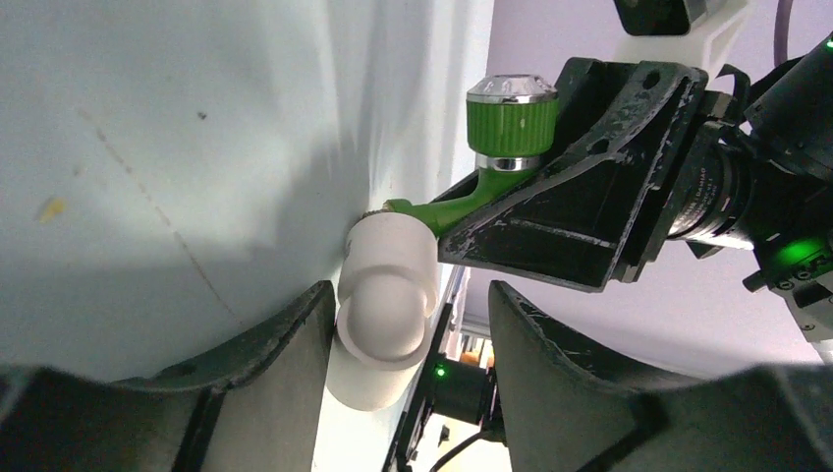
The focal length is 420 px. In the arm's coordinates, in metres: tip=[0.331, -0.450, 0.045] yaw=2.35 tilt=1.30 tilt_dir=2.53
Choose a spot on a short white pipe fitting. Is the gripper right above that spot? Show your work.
Short white pipe fitting: at (385, 300)
Where the gripper would land: (412, 287)
Error right in the picture: about -0.012 m
Error up in the picture: about 0.005 m (measured parallel to the ground, though from here the point appears below the landing spot)
Picture right, in the arm's axes = (cos(yaw), sin(yaw)) = (cos(2.35), sin(2.35)) = (-0.703, 0.711)
Picture up, in the arm's axes = (-sin(yaw), cos(yaw)) = (-0.711, -0.703)
Move = error right * picture right + error up * picture up = -0.012 * (-0.703, 0.711) + 0.005 * (-0.711, -0.703) = (0.005, -0.012) m
New position = tip + move = (0.331, -0.450) + (0.005, -0.012) = (0.336, -0.462) m
Distance to move = sqrt(0.005^2 + (-0.012)^2) = 0.013 m
Lined up (within 0.02 m)? 0.013 < 0.02, so yes
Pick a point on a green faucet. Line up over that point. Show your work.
Green faucet: at (510, 128)
Where the gripper would land: (412, 287)
Error right in the picture: about 0.063 m
Error up in the picture: about 0.034 m
Picture right, in the arm's axes = (cos(yaw), sin(yaw)) = (cos(2.35), sin(2.35)) = (-0.703, 0.711)
Picture up, in the arm's axes = (-sin(yaw), cos(yaw)) = (-0.711, -0.703)
Move = error right * picture right + error up * picture up = 0.063 * (-0.703, 0.711) + 0.034 * (-0.711, -0.703) = (-0.068, 0.021) m
New position = tip + move = (0.331, -0.450) + (-0.068, 0.021) = (0.263, -0.429) m
Distance to move = sqrt((-0.068)^2 + 0.021^2) = 0.071 m
Already lined up (within 0.02 m)? 0.071 >= 0.02, so no
